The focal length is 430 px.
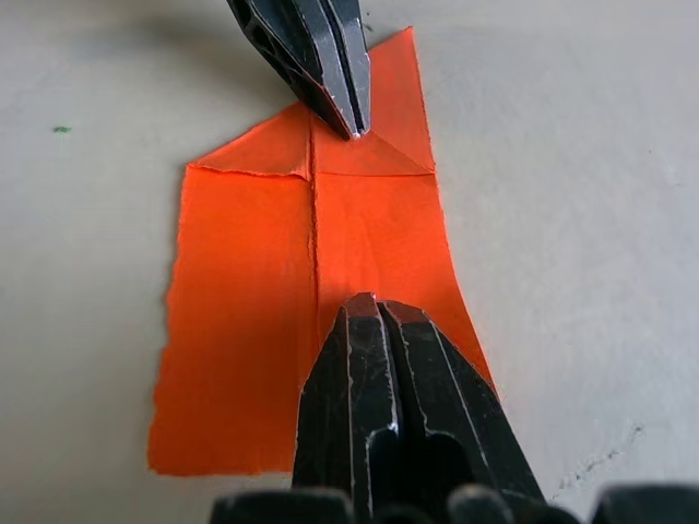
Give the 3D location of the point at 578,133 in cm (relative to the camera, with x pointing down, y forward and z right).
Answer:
(-4.5, 15.0, 8.2)

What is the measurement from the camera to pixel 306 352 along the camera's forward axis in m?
0.102

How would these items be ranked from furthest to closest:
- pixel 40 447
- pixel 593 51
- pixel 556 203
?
1. pixel 593 51
2. pixel 556 203
3. pixel 40 447

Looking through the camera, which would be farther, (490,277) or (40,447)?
(490,277)

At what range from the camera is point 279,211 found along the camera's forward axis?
0.391 ft

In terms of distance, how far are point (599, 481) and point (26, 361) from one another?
13.6cm

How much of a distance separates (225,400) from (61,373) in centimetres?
3.8

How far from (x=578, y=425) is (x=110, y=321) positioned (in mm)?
118

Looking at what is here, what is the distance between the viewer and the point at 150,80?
5.22 inches

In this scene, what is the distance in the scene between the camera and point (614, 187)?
0.467ft

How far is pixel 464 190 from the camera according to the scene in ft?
0.435

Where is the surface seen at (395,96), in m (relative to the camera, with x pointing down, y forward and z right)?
(-0.056, 0.146, 0.016)

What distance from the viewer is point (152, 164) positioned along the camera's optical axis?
0.121 metres

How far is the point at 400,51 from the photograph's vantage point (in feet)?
0.506

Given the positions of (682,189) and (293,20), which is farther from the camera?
(682,189)

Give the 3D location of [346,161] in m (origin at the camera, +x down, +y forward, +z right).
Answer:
(-0.030, 0.130, -0.001)

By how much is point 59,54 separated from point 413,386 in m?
0.146

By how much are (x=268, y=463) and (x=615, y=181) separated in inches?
5.49

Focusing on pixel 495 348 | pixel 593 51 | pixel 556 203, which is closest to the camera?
pixel 495 348

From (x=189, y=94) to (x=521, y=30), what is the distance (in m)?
0.131

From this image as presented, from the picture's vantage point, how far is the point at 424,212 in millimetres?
126

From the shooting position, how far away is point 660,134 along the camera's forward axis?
0.157 m

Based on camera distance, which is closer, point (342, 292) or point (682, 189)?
point (342, 292)
